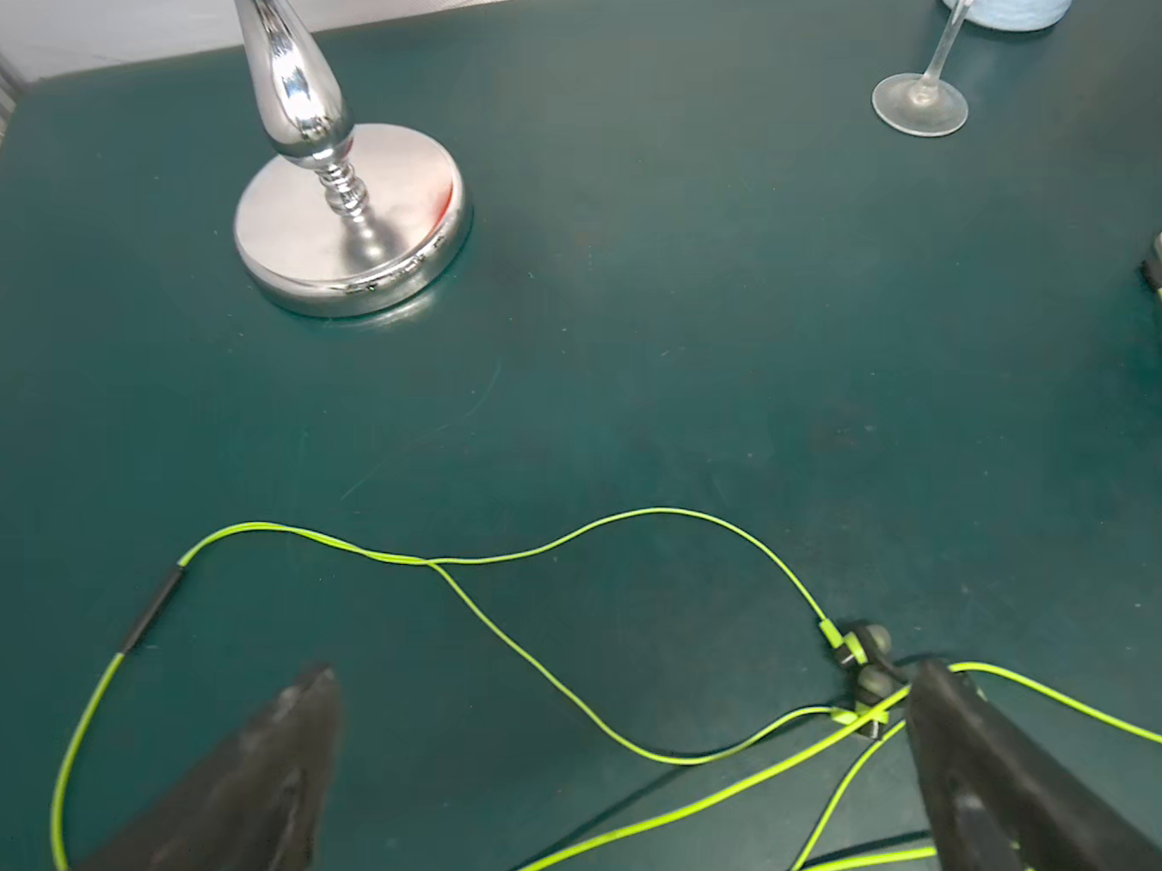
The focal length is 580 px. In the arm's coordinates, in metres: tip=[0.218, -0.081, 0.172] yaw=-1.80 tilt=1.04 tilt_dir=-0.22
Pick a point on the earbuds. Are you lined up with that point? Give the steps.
Earbuds: pixel (863, 651)
Spot straight below the gripper: (627, 741)
Error right in the picture ≈ 0.099 m
Error up in the picture ≈ 0.029 m
Picture right, in the arm's axes = (cos(yaw), sin(yaw)) = (cos(-1.80), sin(-1.80)) = (-0.227, -0.974)
Picture up, in the arm's axes = (-sin(yaw), cos(yaw)) = (0.974, -0.227)
Move = error right × picture right + error up × picture up = 0.099 × (-0.227, -0.974) + 0.029 × (0.974, -0.227) = (0.006, -0.103) m
New position = tip + move = (0.218, -0.081) + (0.006, -0.103) = (0.224, -0.184) m
Length of the move = √(0.006² + (-0.103)²) = 0.103 m
Lined up (within 0.02 m)? 0.103 ≥ 0.02, so no
